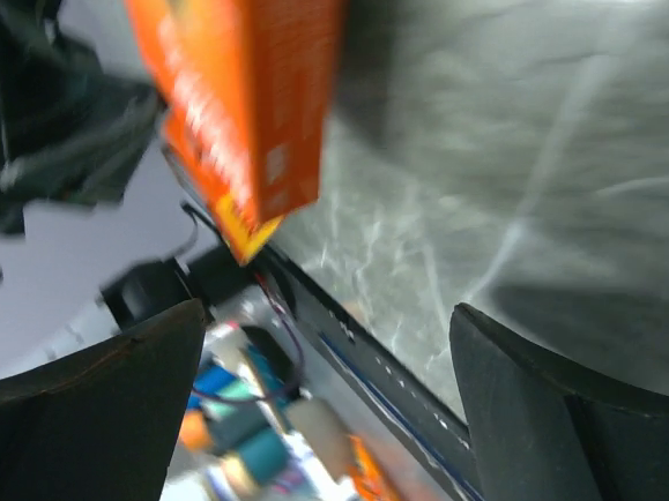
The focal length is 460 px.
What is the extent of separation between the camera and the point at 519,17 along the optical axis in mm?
84

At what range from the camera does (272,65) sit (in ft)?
0.370

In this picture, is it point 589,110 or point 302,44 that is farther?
point 302,44

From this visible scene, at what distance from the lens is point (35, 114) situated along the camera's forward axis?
0.730 feet

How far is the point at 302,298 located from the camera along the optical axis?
413 mm

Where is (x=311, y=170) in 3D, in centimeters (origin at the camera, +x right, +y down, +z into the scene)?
(-0.8, -2.6, 14.9)

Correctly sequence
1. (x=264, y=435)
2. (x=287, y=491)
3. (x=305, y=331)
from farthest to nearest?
(x=264, y=435) > (x=287, y=491) > (x=305, y=331)

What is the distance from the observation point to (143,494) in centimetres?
10.4

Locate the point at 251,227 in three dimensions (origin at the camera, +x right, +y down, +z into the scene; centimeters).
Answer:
(-2.8, -0.8, 15.5)

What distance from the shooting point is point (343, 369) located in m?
0.409

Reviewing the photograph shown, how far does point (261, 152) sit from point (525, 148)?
7.0 centimetres

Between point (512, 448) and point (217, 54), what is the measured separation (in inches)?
4.58

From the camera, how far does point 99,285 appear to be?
739 mm

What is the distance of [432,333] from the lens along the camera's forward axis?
0.205 meters

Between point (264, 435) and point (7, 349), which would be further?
point (264, 435)

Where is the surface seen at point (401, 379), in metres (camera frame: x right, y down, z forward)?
(0.043, 0.082, 0.289)

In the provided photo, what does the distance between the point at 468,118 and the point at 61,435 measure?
0.106 meters

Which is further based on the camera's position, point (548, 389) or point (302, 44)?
point (302, 44)

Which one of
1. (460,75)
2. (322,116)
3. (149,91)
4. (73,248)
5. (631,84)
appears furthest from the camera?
(73,248)

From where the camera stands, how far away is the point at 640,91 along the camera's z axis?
7.3cm

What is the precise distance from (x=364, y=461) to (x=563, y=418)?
1.998ft

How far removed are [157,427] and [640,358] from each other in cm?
11.8
